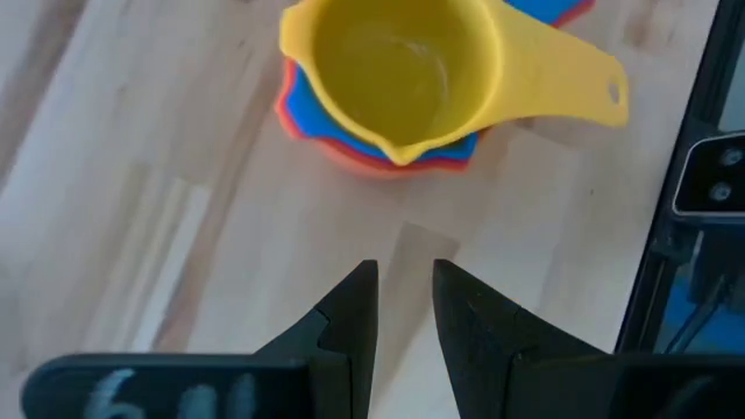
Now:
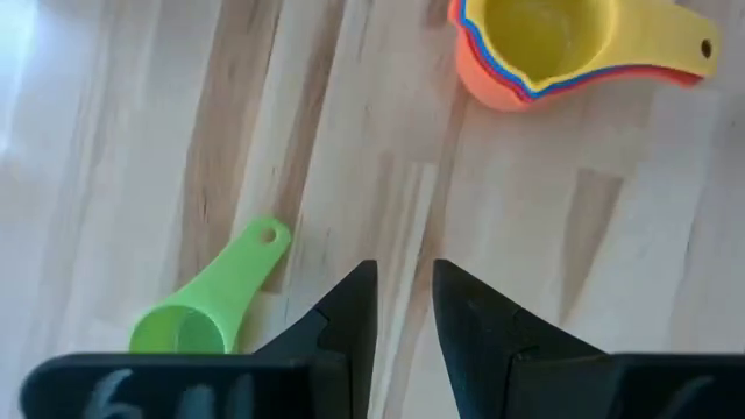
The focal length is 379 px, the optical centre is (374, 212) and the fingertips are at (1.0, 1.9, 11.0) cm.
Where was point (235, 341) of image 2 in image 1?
out of view
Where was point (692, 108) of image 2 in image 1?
[546, 168]
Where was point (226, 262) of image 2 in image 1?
out of view
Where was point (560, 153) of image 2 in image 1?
[382, 199]
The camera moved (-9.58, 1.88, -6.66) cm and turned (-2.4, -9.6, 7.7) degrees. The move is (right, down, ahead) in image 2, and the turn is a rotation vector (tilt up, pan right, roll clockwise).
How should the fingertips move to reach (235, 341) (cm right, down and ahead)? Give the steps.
Same point in image 1: out of view, so can't triangulate
Estimated depth ≈ 26.6 cm
Right of the camera ≈ -9.9 cm
Down from the camera ≈ 9.1 cm
Offset = (right, down, depth) - fingertips = (-9.9, 9.1, 26.6) - (1.0, 1.9, 11.0) = (-10.9, 7.2, 15.6) cm
If I closed now, would that point be between the fingertips? no
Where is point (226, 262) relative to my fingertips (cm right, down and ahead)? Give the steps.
Same point in image 1: out of view, so can't triangulate
Estimated depth ≈ 23.9 cm
Right of the camera = (x - centre x) · depth / focal length = (226 - 374) · 23.9 / 379 = -9.3 cm
Down from the camera = (y - centre y) · depth / focal length = (262 - 212) · 23.9 / 379 = 3.2 cm
Offset = (right, down, depth) - fingertips = (-9.3, 3.2, 23.9) - (1.0, 1.9, 11.0) = (-10.3, 1.3, 12.9) cm
If I closed now, would that point be between the fingertips? no
